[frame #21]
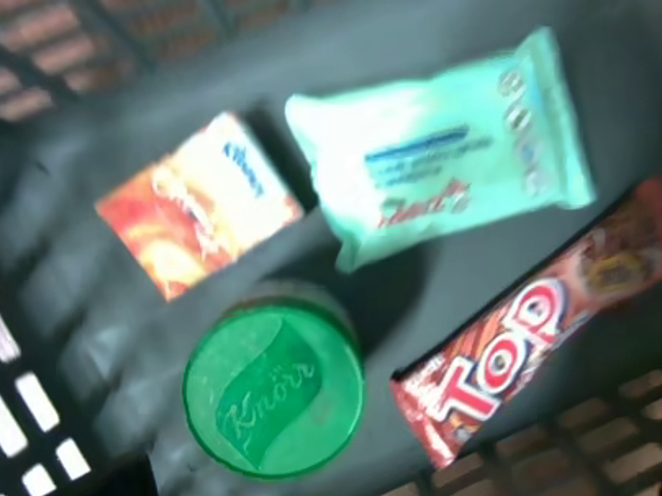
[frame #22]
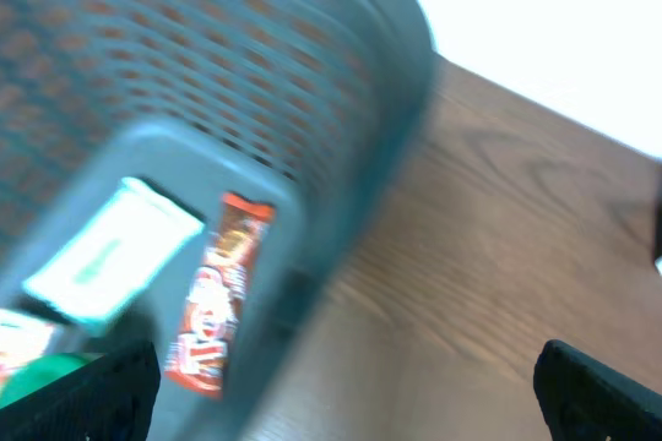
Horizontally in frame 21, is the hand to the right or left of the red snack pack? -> Left.
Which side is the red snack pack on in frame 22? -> Left.
